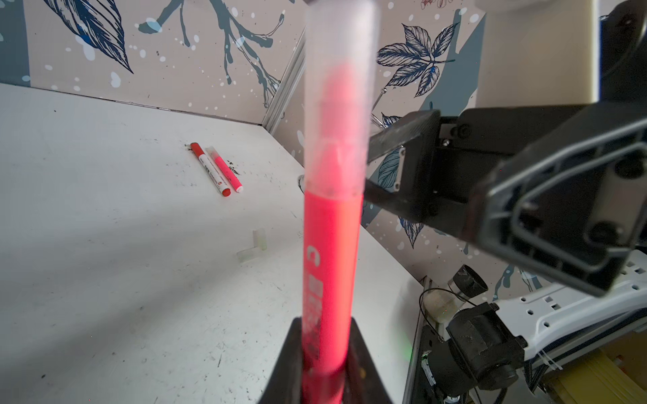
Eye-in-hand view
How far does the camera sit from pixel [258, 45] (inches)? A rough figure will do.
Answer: 26 inches
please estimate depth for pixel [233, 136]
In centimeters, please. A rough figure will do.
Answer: 63 centimeters
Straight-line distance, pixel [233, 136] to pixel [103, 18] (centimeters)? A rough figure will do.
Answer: 30 centimeters
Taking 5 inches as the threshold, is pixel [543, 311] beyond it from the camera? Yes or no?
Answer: yes
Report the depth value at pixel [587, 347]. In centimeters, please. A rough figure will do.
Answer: 51 centimeters
